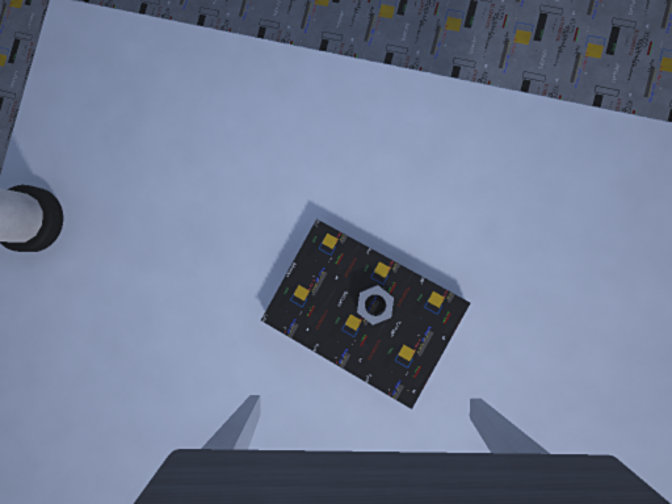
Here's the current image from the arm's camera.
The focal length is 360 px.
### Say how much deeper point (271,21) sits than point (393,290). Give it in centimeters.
103.7 cm

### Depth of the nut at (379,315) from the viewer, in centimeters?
40.3 cm

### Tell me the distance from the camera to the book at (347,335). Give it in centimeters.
42.6 cm

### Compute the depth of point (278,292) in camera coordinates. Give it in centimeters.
43.6 cm

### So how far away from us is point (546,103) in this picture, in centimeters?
44.1 cm

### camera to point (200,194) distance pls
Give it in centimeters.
47.6 cm

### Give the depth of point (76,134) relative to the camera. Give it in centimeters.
49.6 cm

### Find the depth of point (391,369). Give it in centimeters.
42.0 cm

